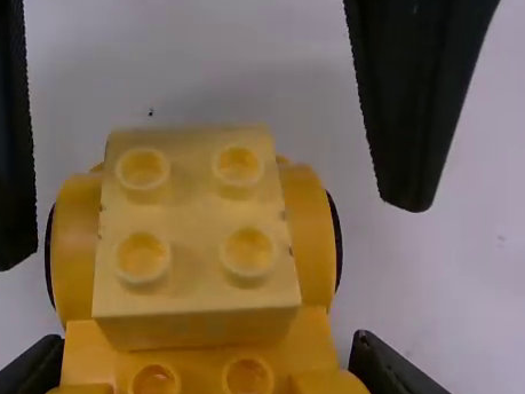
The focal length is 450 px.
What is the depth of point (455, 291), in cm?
11.0
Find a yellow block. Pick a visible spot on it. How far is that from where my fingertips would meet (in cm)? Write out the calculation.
Where the fingertips would meet: at (207, 359), depth ~ 9.5 cm
Yellow block: at (196, 269), depth ~ 7.2 cm
Ahead = object depth - fingertip depth = 7.2 - 9.5 = -2.3 cm
Right of the fingertips ~ -0.2 cm
Down from the fingertips ~ -2.3 cm
Straight-line distance = sqrt(ahead**2 + right**2 + down**2) = sqrt((-2.3)**2 + (-0.2)**2 + (-2.3)**2) = 3.3 cm
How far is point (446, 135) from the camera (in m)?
0.08
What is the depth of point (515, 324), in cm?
10.5
